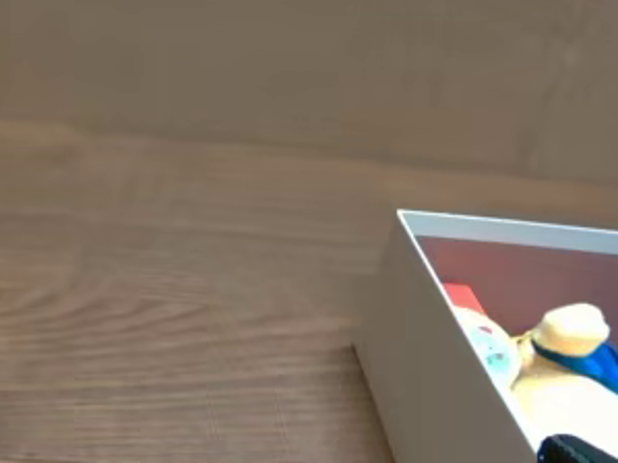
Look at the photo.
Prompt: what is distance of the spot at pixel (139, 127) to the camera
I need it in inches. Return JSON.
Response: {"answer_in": 23.5}

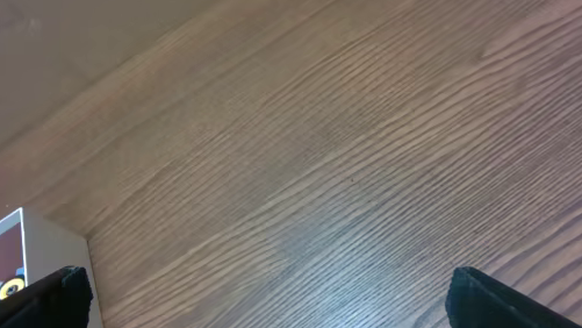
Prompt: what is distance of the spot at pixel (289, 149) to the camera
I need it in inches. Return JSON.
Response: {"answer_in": 16.1}

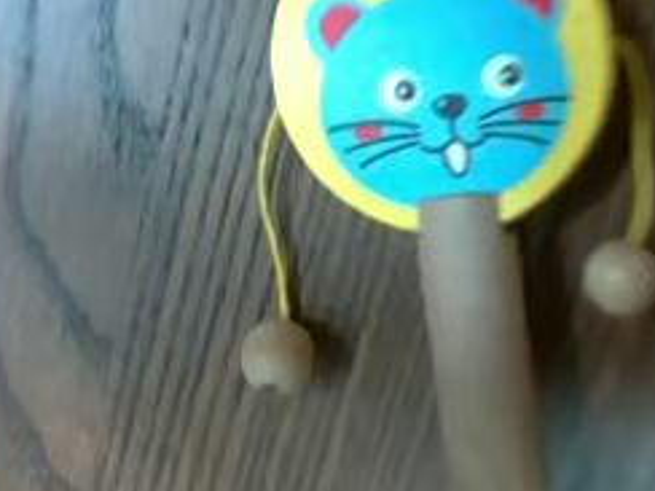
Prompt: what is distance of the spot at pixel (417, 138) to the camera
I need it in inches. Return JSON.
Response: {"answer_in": 5.1}

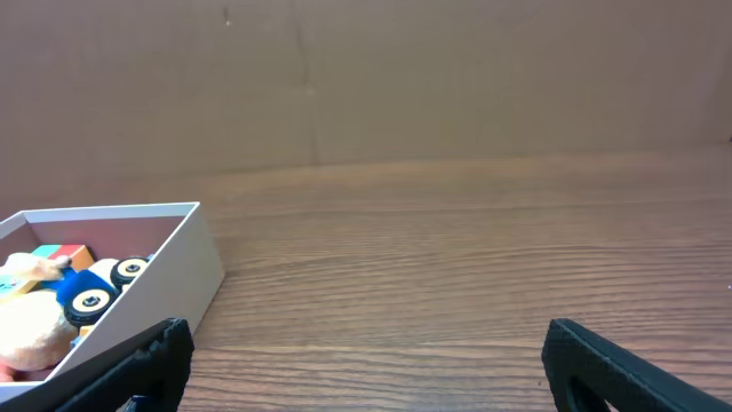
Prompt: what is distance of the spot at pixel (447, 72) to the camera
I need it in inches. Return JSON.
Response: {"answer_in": 21.5}

